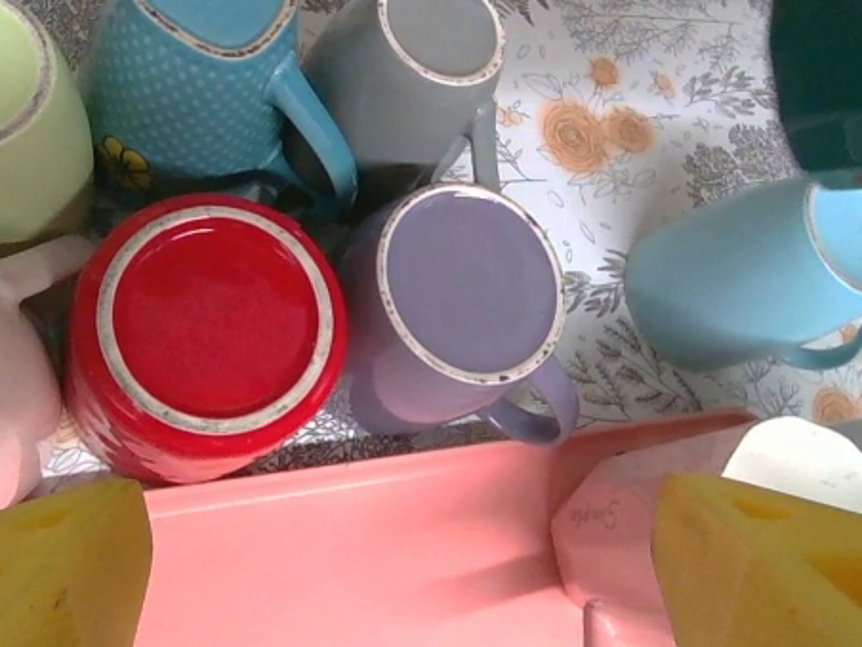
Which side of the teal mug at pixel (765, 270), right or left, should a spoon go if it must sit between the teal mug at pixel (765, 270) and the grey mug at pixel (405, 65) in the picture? left
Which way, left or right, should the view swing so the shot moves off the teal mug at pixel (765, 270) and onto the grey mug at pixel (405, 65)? left
